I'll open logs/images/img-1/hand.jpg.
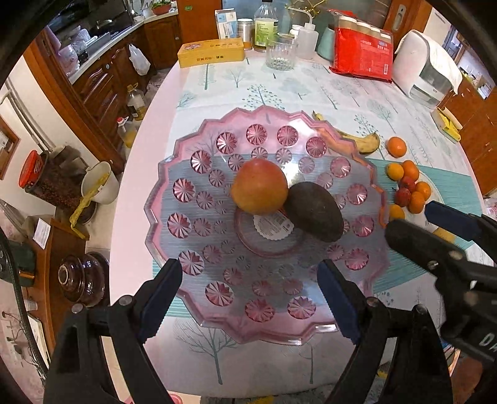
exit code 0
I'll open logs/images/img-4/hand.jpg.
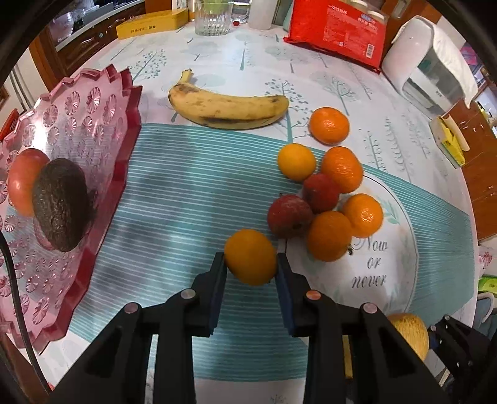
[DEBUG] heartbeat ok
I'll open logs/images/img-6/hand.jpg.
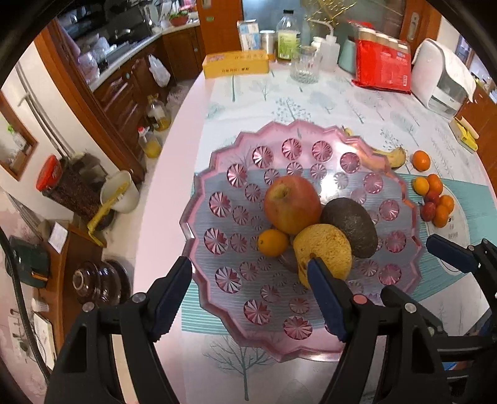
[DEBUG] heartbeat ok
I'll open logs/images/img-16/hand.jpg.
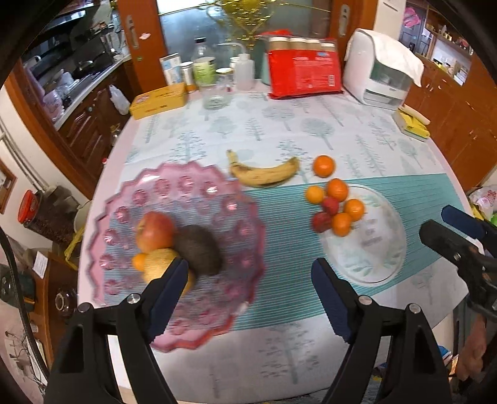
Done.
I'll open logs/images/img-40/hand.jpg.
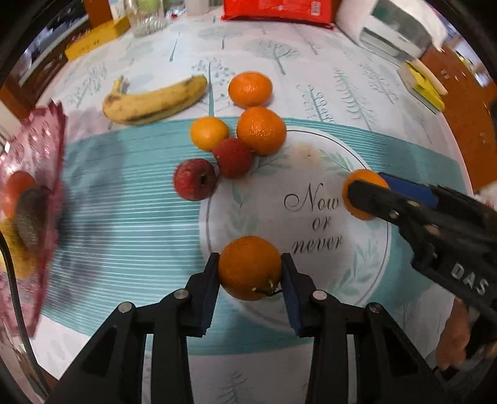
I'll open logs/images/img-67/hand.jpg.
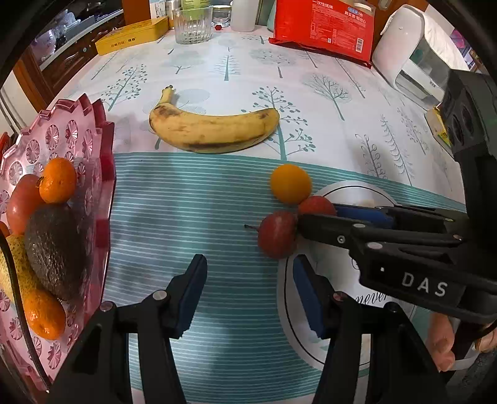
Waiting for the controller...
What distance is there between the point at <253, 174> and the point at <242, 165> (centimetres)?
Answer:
distance from the point at <253, 174> to the point at <242, 165> is roughly 1.4 cm
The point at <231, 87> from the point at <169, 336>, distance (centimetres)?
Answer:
The Euclidean distance from the point at <231, 87> to the point at <169, 336> measures 26.3 cm.
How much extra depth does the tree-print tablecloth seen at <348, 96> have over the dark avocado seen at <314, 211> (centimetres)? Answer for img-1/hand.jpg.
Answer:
Relative to the dark avocado seen at <314, 211>, the tree-print tablecloth seen at <348, 96> is further back by 17.5 cm.
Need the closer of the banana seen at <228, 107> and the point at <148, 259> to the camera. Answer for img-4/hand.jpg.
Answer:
Of the banana seen at <228, 107> and the point at <148, 259>, the camera is closer to the point at <148, 259>.
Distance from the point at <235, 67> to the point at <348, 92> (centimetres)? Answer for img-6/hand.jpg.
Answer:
The real-world distance between the point at <348, 92> and the point at <235, 67> is approximately 31.6 cm.
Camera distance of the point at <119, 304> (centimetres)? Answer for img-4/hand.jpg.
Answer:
The photo places the point at <119, 304> at a depth of 11.7 cm.
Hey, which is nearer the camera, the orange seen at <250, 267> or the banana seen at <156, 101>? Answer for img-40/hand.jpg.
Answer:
Between the orange seen at <250, 267> and the banana seen at <156, 101>, the lens is nearest to the orange.
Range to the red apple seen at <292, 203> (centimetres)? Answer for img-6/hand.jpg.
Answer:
Relative to the camera, the red apple seen at <292, 203> sits at a depth of 19.3 cm.
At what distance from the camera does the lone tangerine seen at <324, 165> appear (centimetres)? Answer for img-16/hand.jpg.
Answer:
The distance between the lens and the lone tangerine seen at <324, 165> is 33.6 cm.
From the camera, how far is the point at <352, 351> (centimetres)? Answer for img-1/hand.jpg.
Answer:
Measured from the camera, the point at <352, 351> is 18.2 cm away.
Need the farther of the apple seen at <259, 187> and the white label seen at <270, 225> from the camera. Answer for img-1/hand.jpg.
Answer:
Between the apple seen at <259, 187> and the white label seen at <270, 225>, the more distant from the lens is the white label.
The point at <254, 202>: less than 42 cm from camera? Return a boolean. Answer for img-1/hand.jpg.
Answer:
true
